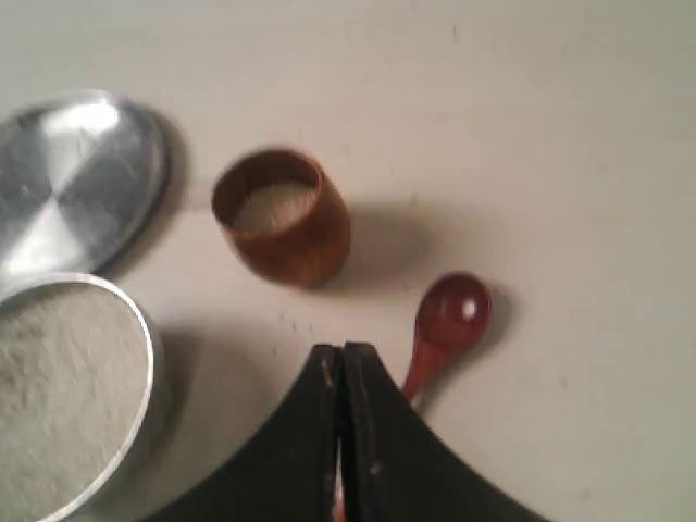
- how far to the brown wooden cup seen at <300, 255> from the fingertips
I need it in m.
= 0.178
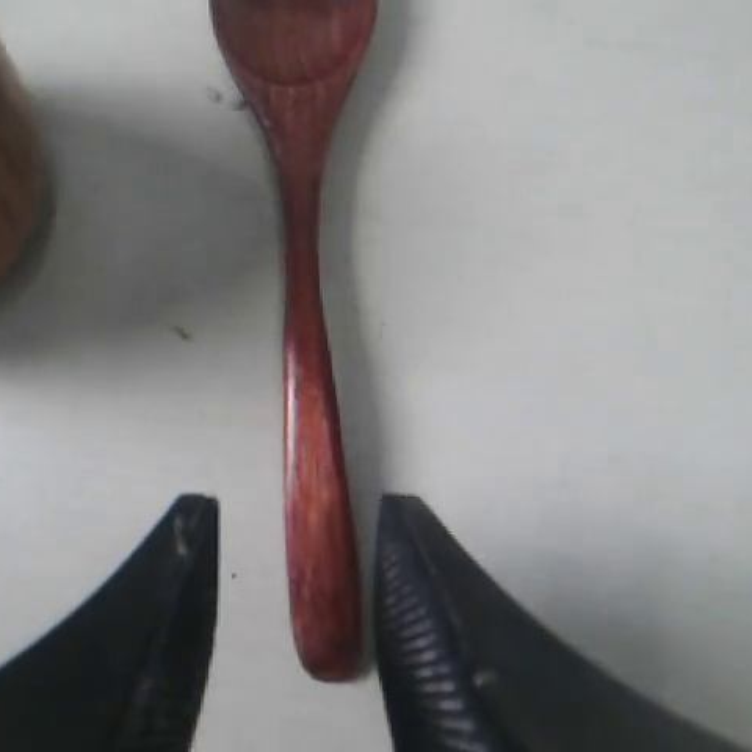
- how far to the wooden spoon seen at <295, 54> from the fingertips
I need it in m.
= 0.119
